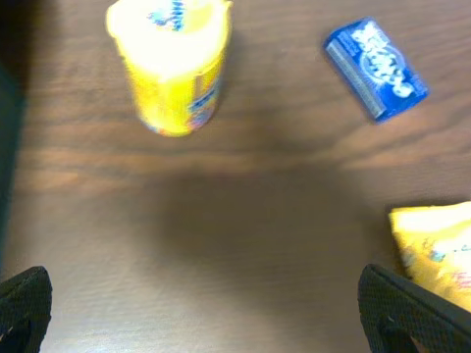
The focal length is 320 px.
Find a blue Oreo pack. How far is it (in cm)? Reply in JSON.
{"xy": [390, 87], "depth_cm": 22.6}
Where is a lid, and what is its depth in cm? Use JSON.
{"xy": [169, 33], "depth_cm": 14.9}
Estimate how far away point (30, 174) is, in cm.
21.7
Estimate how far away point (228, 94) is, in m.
0.244
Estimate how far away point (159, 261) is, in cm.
20.3
